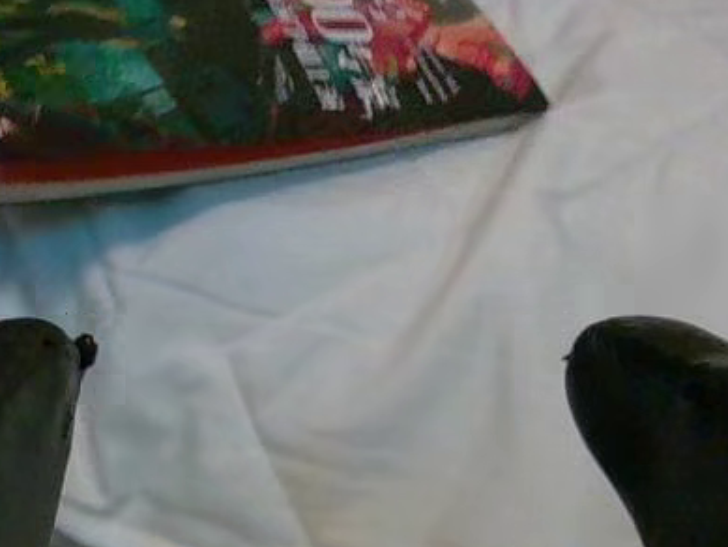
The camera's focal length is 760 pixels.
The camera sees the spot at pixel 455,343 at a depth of 24 cm.
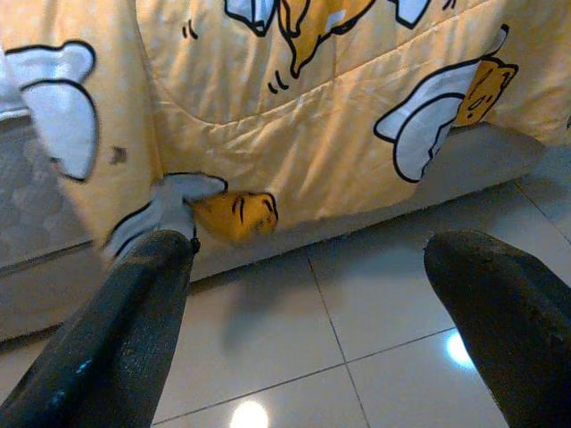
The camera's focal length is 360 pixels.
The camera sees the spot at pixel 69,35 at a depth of 39 cm.
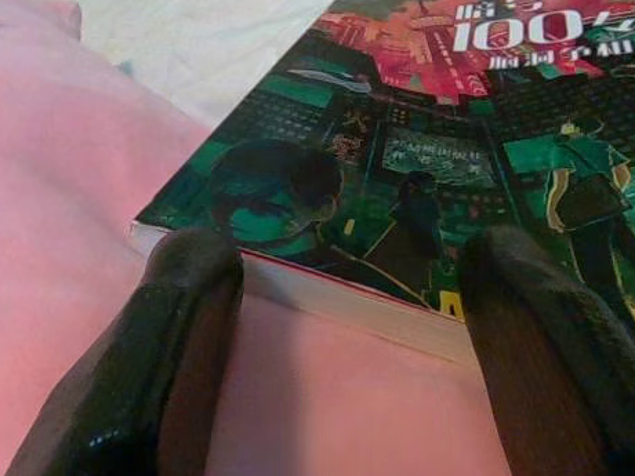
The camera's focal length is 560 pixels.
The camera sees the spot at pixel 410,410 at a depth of 10 cm.
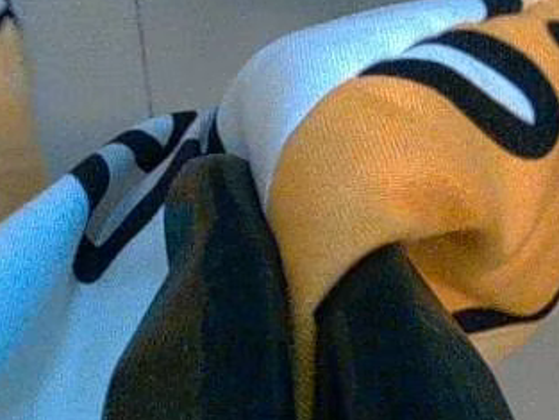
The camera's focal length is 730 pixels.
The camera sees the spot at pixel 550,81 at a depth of 10 cm.
